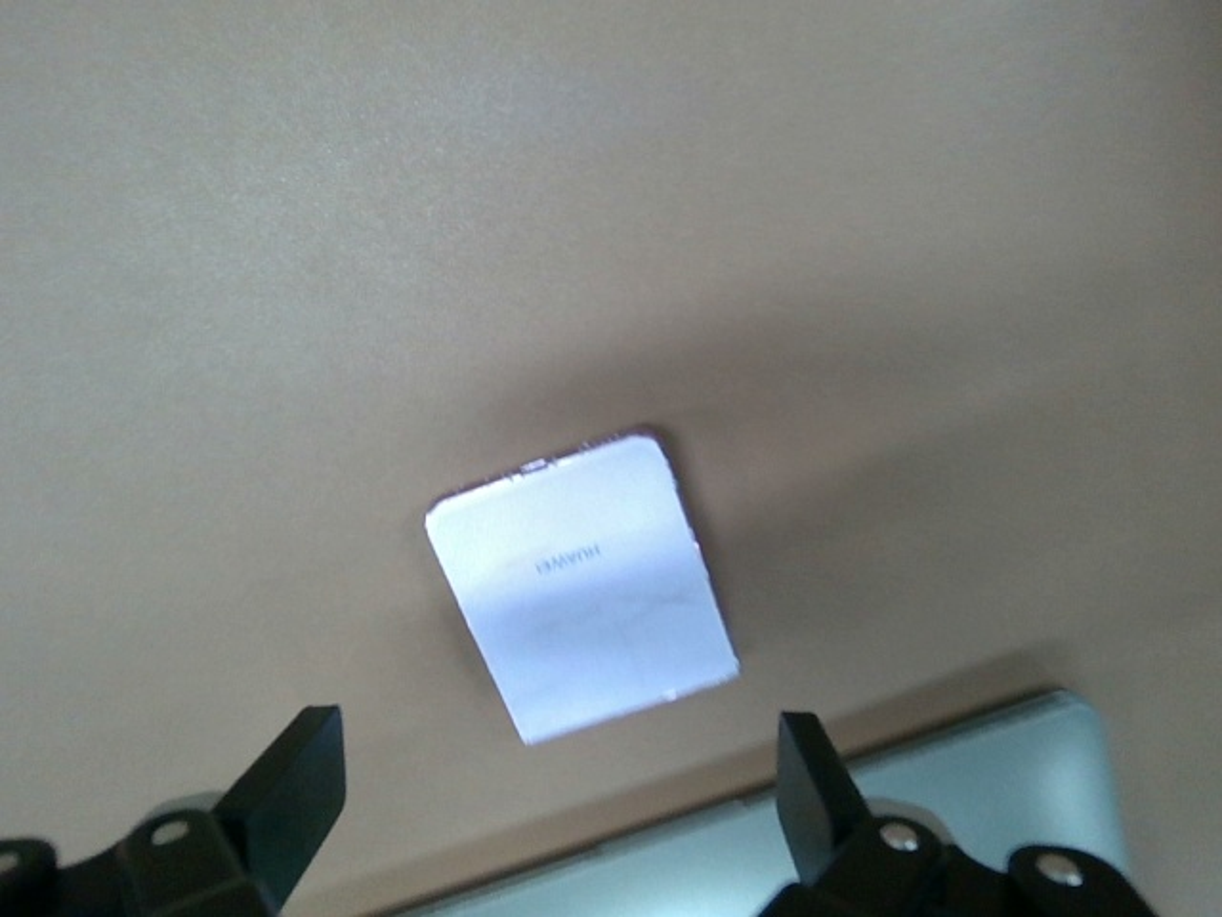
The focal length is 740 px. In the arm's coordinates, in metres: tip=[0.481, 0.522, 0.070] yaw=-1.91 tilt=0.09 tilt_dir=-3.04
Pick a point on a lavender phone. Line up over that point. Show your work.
Lavender phone: pixel (577, 608)
Where the gripper would land: (570, 615)
Error right in the picture: about 0.001 m
Error up in the picture: about 0.003 m
Picture right, in the arm's axes = (cos(yaw), sin(yaw)) = (cos(-1.91), sin(-1.91)) = (-0.333, -0.943)
Picture up, in the arm's axes = (-sin(yaw), cos(yaw)) = (0.943, -0.333)
Move = error right * picture right + error up * picture up = 0.001 * (-0.333, -0.943) + 0.003 * (0.943, -0.333) = (0.002, -0.002) m
Target = tip + move = (0.481, 0.522) + (0.002, -0.002) = (0.483, 0.520) m
Distance to move = sqrt(0.002^2 + (-0.002)^2) = 0.003 m
Lined up before moving (within 0.02 m)? 0.003 < 0.02, so yes
